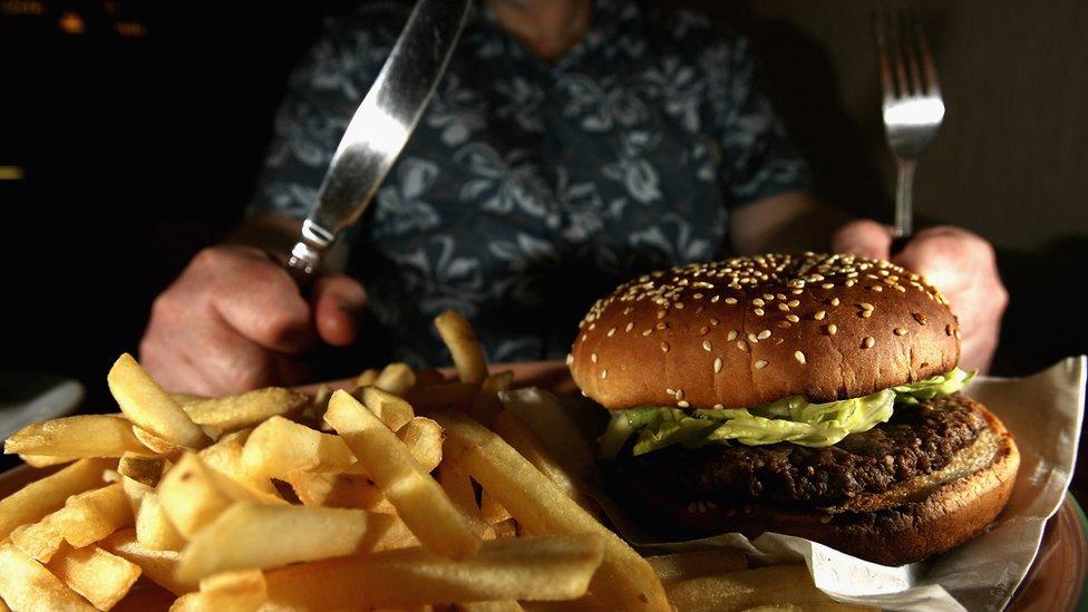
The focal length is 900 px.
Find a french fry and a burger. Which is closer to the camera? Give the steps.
French fry: pixel (439, 575), depth ≈ 19.1 cm
Burger: pixel (795, 407), depth ≈ 25.4 cm
Depths: 19.1 < 25.4
Closer: french fry
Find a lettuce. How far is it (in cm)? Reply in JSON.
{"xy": [770, 418], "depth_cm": 26.1}
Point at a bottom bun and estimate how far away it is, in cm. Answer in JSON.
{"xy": [860, 532], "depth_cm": 24.1}
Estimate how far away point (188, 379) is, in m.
0.348
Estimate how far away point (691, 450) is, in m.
0.270
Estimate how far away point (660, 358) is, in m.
0.264
